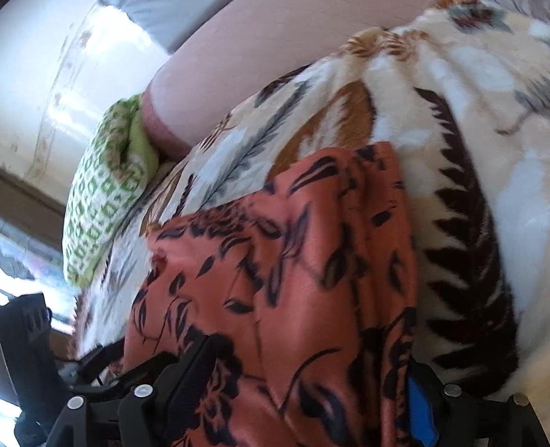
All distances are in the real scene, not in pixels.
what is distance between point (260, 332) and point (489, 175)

0.126 meters.

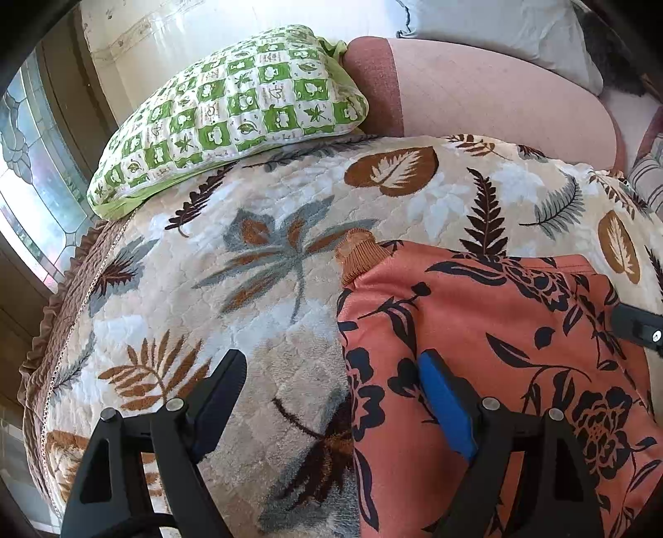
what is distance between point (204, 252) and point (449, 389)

0.256 meters.

